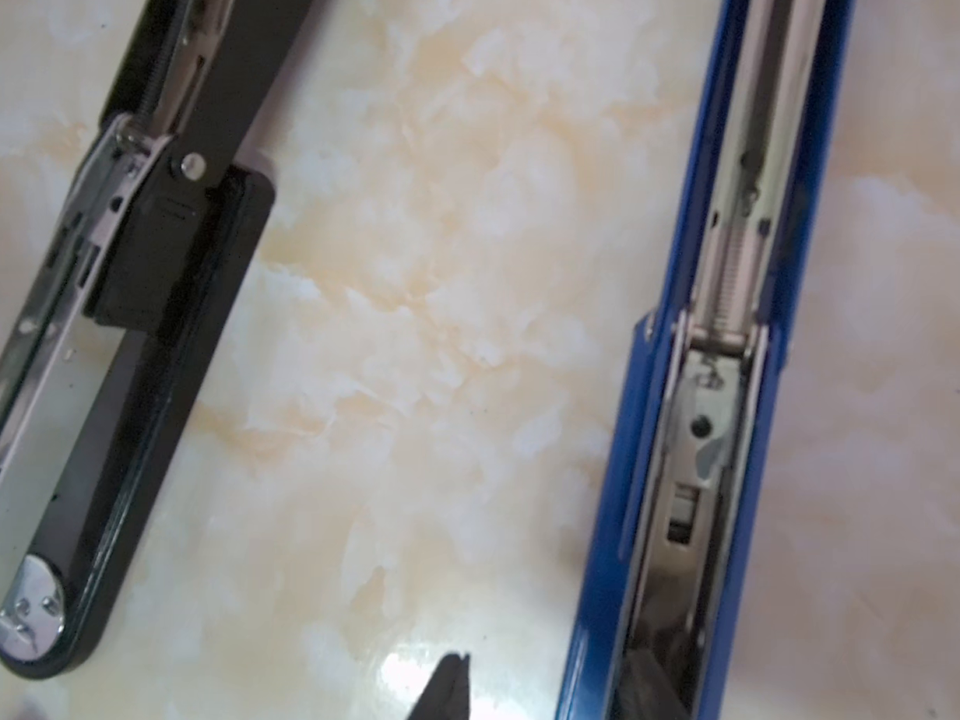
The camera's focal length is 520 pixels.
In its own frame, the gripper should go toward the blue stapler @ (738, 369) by 3.7 cm to the right and 4.7 cm up.
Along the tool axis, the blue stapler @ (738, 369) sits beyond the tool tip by 2.4 cm.
